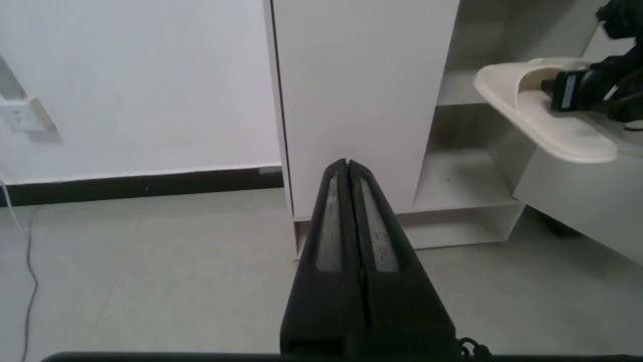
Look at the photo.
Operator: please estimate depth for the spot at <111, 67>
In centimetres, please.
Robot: It's 75.3cm away.
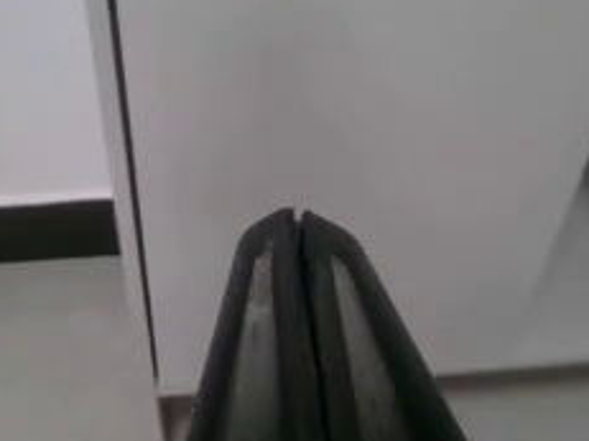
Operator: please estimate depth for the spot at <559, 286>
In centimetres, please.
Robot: It's 69.0cm away.
